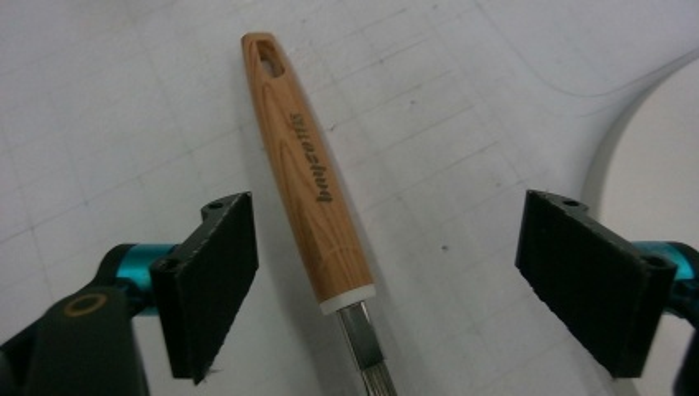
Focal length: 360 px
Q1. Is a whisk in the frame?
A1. Yes

